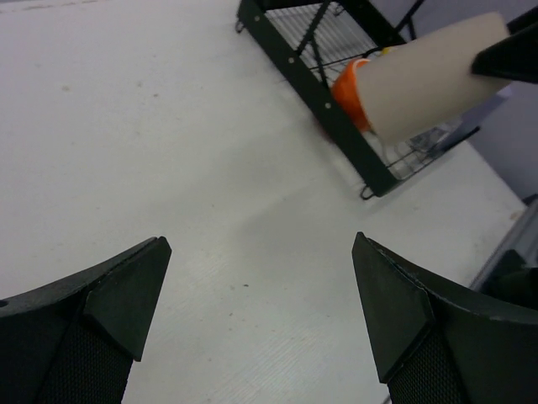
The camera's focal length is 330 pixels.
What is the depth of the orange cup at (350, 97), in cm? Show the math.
True size ≈ 8.1 cm
Opposite edges: (349, 62), (352, 120)
Apparent size = sqrt((352 - 349)^2 + (120 - 62)^2) = 58 px
Distance from the camera = focal length * true size / apparent size = 330 * 8.1 / 58 = 46.1 cm
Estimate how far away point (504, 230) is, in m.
0.598
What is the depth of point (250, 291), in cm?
38.2
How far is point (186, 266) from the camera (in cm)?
36.8
